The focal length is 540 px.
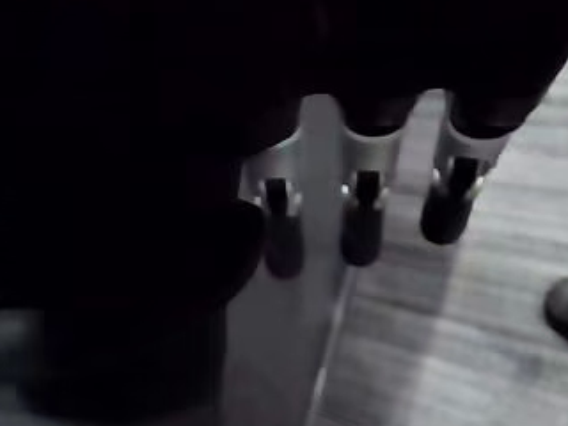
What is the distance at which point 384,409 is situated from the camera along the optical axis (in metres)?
0.606

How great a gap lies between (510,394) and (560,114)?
30.5 cm

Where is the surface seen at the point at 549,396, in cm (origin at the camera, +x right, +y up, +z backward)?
(27.8, -19.0, -51.2)

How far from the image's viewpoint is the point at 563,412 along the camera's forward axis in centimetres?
50.1

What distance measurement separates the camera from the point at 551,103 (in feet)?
1.843

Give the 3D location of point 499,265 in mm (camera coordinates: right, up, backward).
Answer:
(239, -56, -564)

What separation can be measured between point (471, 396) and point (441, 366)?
0.155ft

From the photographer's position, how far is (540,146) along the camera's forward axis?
0.561 metres

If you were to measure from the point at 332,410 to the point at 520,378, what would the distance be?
23.4 centimetres

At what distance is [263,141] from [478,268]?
539 millimetres

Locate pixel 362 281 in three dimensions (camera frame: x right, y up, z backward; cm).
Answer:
(9.8, -8.3, -64.6)

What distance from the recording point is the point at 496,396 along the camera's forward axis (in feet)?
1.775

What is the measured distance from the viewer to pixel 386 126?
0.147m

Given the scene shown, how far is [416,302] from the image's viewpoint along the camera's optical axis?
0.607 m

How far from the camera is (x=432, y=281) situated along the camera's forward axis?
0.603m

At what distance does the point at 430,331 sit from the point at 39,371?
1.792 feet

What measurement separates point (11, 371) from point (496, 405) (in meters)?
0.551

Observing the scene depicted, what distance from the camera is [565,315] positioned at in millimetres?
504
